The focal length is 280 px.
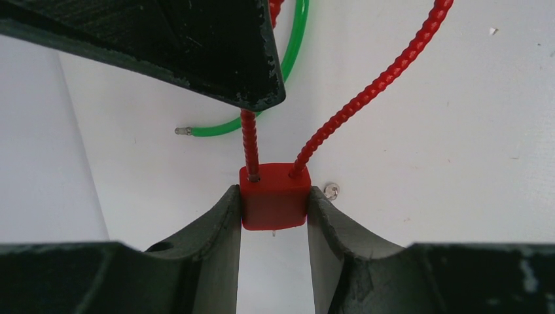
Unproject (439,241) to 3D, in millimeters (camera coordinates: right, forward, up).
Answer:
(152, 264, -79)

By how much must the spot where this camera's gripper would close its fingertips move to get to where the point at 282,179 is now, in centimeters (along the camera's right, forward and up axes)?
(0.3, -1.8, 0.8)

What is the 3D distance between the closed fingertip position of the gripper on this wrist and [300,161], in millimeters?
30

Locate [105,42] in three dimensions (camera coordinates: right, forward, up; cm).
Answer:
(-3.9, 6.3, 2.6)

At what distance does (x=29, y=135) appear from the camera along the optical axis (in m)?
0.487

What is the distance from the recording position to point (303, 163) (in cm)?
12.8

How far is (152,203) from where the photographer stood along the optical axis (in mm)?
493

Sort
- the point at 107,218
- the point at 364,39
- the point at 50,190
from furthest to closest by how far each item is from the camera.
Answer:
the point at 107,218
the point at 50,190
the point at 364,39

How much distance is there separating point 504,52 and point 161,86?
0.374 meters

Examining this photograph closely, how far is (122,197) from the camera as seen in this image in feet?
1.769

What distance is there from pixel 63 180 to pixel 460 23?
661 mm

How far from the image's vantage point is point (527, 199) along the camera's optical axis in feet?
0.719

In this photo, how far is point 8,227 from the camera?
48.0cm

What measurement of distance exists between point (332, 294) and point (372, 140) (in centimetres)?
21.1

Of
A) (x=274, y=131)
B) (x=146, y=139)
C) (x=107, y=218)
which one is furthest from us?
(x=107, y=218)

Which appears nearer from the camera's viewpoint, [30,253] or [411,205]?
[30,253]

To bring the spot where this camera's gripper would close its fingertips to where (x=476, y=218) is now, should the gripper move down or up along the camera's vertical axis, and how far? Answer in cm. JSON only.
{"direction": "down", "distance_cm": 3.5}

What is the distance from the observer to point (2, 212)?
471 millimetres

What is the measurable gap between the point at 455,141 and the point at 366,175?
8.3 cm

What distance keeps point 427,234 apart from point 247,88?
10.04 inches

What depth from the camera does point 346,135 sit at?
27.7cm

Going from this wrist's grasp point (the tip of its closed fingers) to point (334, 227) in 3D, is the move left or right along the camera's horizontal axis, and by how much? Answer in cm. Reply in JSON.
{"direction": "right", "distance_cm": 1.9}

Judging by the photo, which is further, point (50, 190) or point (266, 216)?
point (50, 190)

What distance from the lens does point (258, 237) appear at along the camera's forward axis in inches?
15.22

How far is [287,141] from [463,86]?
0.169 m

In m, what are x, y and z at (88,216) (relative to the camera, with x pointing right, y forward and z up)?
(-0.403, 0.589, -0.124)

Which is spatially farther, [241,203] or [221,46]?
[241,203]
